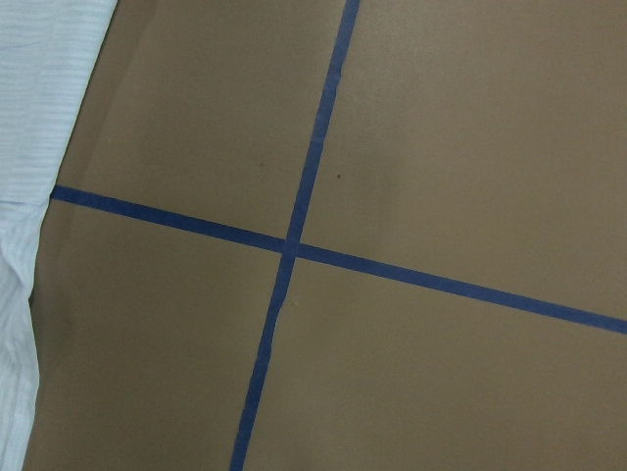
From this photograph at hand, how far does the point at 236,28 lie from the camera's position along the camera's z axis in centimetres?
31.3

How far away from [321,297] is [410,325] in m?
0.067

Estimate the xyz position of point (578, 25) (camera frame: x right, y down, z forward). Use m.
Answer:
(0.196, -0.155, 0.336)

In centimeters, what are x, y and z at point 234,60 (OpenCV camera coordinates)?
(-5.5, -12.0, 31.2)

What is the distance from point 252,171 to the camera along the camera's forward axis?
313 millimetres

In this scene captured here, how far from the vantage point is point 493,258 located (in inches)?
12.91

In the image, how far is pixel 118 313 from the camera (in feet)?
0.995

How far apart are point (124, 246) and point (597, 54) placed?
368mm

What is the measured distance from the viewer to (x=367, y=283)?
0.319 m

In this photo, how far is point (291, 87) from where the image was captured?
316 mm

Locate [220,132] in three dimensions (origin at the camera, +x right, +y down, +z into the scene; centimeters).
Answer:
(-6.4, -6.9, 31.1)

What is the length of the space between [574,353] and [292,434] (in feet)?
0.703

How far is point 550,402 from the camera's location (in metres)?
0.332

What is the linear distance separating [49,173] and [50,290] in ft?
0.254

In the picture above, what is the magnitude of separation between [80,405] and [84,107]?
0.199 metres

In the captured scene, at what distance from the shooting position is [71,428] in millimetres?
300

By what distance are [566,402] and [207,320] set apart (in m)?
0.269

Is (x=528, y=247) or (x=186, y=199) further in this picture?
(x=528, y=247)

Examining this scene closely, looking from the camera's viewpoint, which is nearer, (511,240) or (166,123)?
(166,123)

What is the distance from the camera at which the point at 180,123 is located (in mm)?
309

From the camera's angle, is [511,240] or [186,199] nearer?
[186,199]
